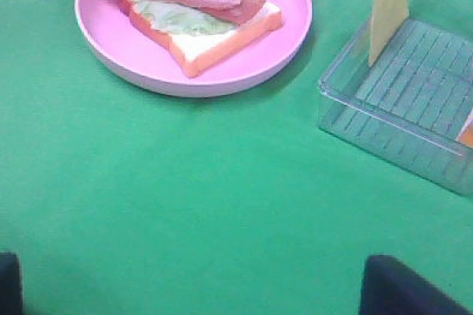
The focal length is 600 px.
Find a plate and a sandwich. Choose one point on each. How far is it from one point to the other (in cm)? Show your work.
Plate: at (137, 59), depth ≈ 50.4 cm
Sandwich: at (187, 0), depth ≈ 51.5 cm
Gap across the image ≈ 6.7 cm
Depth gap = 51.5 − 50.4 = 1.1 cm
Distance = √(gap across the image² + depth gap²) = √(6.7² + 1.1²) = 6.8 cm
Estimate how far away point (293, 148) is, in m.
0.449
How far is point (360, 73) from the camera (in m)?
0.503
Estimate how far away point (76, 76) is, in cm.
49.6
